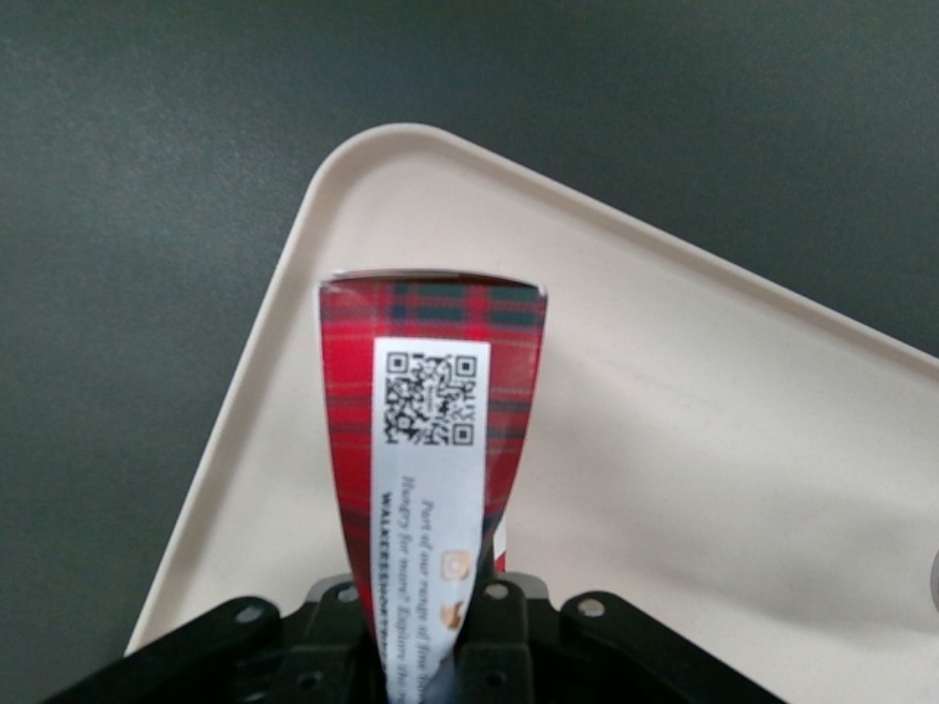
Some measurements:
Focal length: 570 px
What are the camera-frame x, y, z coordinates of the QR code, in cm? The axes are x right, y down, z forward.
Answer:
(-0.7, 0.4, 8.3)
